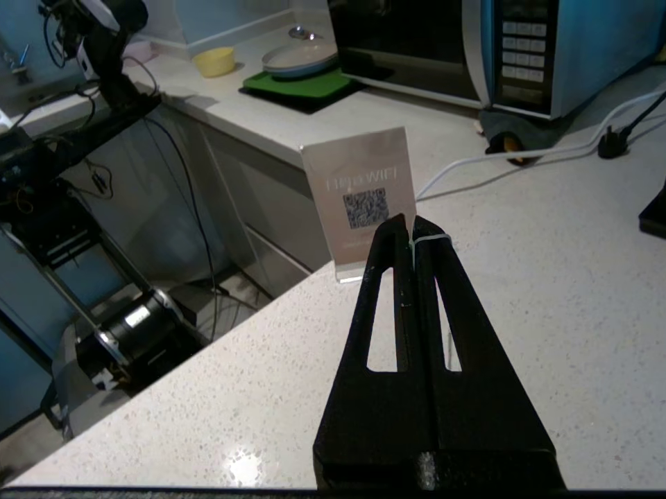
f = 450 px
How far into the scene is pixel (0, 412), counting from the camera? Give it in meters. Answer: 1.525 meters.
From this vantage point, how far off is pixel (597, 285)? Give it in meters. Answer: 0.400 meters.
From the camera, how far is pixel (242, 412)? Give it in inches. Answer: 15.2 inches.
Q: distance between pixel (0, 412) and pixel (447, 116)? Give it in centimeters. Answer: 165.8 centimeters.
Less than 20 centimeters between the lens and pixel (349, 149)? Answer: No.
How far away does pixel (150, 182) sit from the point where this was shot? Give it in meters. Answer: 1.503 meters.
